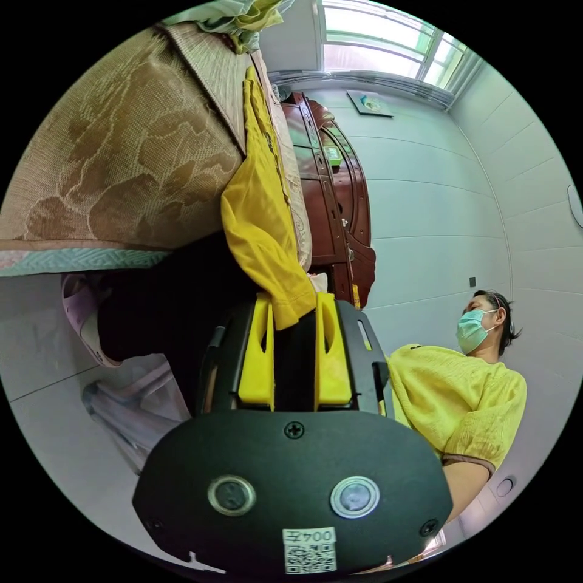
[request] the dark wooden cabinet at x=331, y=200 vs point x=427, y=324, which is further away
[reply] point x=427, y=324
[request] What's the distance from my viewpoint to point x=377, y=320? A rough figure will do. Say it as you would aloud.
[reply] one hundred twenty-seven centimetres
[request] Checking: how far is the dark wooden cabinet at x=331, y=200 from point x=237, y=186? A rough figure will do. Say it as you would aloud.
[reply] one hundred nine centimetres
[request] Could you figure out which of point x=353, y=258 and point x=237, y=186 is farther away?
[reply] point x=353, y=258
[request] Range to point x=346, y=254? A rough figure will do. Say it as you would aloud.
[reply] one hundred eight centimetres
